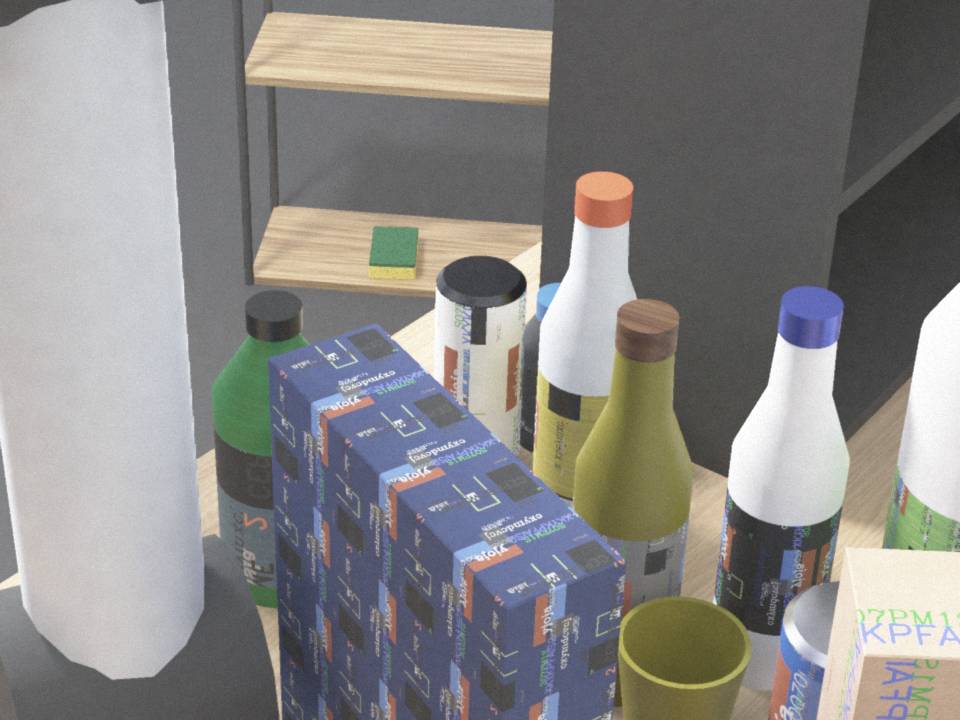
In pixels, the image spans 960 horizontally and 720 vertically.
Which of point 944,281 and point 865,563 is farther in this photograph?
point 944,281

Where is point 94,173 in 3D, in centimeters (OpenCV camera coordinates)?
(-14.2, -6.9, 75.4)

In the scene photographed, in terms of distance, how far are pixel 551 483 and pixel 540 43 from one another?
55.14 inches

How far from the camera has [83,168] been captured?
0.752m

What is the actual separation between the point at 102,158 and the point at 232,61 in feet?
7.742

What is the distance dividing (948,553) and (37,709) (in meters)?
0.398

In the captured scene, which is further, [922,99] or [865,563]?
[922,99]

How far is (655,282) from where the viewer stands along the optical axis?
122.2cm

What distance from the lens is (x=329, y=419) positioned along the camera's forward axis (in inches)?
34.08

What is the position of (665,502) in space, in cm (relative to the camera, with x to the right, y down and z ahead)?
(9.2, 7.1, 101.9)

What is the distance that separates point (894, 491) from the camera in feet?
3.366

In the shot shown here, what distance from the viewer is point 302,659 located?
3.206 feet

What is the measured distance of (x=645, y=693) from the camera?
1011 mm

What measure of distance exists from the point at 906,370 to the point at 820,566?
309 mm

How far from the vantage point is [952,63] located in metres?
1.265

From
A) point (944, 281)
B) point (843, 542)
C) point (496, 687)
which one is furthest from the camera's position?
point (944, 281)

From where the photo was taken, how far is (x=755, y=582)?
106.8 cm
